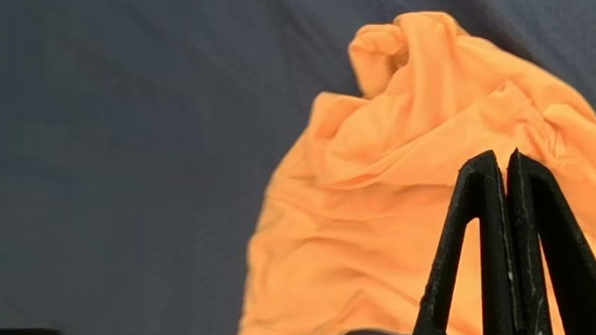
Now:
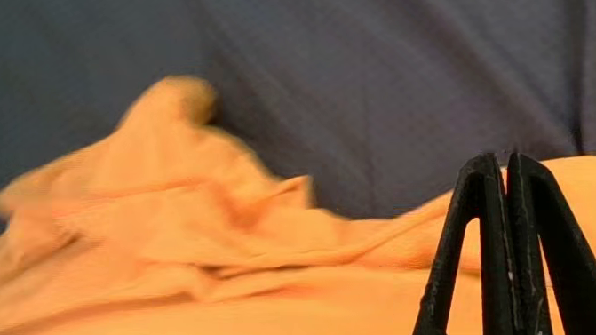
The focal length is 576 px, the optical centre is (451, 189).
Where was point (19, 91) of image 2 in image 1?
[107, 75]
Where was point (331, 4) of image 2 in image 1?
[400, 9]
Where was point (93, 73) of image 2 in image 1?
[177, 61]
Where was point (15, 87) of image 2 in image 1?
[104, 72]
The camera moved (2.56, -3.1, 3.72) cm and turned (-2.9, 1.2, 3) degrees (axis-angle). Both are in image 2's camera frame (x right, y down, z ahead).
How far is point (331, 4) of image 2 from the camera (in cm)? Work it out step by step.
Match in image 1: (400, 9)
Lens distortion: small
With the camera's turn undone = (400, 9) rotated by (2.9, -1.2, -3) degrees = (377, -21)
Shift in x = 377 - 331 = 46 px
Pixels from centre = 377 - 451 = -74 px
Depth = (focal length * move right - pixels from centre * move ahead) / shift = (576 * 2.56 - (-74) * 3.72) / 46 = (1474.56 - (-275.28)) / 46 = 1749.84 / 46 = 38.0 cm
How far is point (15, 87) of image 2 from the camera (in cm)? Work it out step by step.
Match in image 1: (104, 72)
Lens distortion: small
With the camera's turn undone = (104, 72) rotated by (2.9, -1.2, -3) degrees = (77, 59)
Shift in x = 77 - 15 = 62 px
Pixels from centre = 77 - 451 = -374 px
Depth = (focal length * move right - pixels from centre * move ahead) / shift = (576 * 2.56 - (-374) * 3.72) / 62 = (1474.56 - (-1391.28)) / 62 = 2865.84 / 62 = 46.2 cm
